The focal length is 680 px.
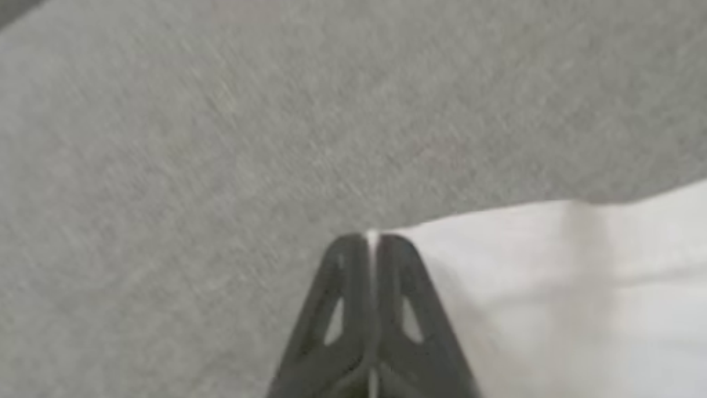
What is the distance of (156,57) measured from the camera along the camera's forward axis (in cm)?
15.7

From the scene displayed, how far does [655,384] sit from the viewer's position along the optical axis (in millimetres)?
115

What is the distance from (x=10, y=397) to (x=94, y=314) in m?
0.022

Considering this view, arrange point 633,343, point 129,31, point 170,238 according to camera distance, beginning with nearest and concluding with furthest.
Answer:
point 633,343
point 170,238
point 129,31

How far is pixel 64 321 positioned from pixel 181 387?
2.9cm

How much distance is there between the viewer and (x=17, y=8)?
0.272m

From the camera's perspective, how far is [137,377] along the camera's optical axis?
0.129m

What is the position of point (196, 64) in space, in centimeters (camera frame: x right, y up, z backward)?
(-3.6, 3.1, -15.3)

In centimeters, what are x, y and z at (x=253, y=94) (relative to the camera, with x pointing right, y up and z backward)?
(-2.2, 2.3, -14.6)

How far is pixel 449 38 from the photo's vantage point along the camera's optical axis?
140mm

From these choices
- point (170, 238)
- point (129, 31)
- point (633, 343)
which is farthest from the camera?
point (129, 31)

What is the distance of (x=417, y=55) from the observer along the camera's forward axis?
14.0cm

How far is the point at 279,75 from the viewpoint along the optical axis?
0.478 ft

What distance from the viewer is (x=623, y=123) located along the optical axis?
127mm

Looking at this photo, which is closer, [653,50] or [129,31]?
[653,50]

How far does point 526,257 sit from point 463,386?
0.050m

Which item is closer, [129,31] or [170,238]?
[170,238]

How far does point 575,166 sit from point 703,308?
33 millimetres

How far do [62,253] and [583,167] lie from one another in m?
0.106

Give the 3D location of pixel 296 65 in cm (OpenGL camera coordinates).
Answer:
(-1.3, 2.9, -14.6)

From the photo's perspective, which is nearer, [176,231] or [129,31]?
[176,231]

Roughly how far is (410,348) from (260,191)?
0.064 m

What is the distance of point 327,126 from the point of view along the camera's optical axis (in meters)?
0.139
